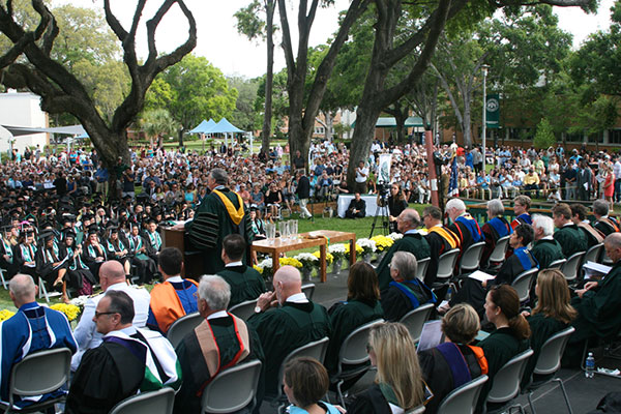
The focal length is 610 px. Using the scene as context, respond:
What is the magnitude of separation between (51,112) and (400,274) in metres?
15.6

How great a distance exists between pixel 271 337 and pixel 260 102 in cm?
6948

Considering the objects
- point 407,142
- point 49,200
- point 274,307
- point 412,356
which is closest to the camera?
point 412,356

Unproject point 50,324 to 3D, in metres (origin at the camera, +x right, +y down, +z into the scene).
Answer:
(-1.94, 0.88, 4.54)

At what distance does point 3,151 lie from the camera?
50344mm

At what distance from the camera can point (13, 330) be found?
4.38 metres

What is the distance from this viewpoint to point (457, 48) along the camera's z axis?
130ft

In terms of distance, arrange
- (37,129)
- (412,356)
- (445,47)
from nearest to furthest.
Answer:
(412,356) < (37,129) < (445,47)

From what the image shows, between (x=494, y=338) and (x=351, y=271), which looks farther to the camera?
(x=351, y=271)

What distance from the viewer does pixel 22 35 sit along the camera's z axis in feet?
56.3

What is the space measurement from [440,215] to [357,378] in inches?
120

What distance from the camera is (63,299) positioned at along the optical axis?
10203mm

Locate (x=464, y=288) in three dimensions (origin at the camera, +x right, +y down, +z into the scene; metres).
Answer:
(1.72, 0.91, 6.81)

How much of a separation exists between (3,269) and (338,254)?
5991 millimetres

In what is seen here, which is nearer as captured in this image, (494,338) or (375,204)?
(494,338)

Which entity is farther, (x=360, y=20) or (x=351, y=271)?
(x=360, y=20)

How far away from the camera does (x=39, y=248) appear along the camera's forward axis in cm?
1046

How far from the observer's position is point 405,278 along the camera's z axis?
18.3 feet

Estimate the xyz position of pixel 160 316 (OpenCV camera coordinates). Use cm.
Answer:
(-127, 93, 516)

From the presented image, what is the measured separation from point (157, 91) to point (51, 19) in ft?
163

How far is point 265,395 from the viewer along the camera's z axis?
4766 mm

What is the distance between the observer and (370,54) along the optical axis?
42062 mm

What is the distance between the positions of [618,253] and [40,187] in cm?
2066
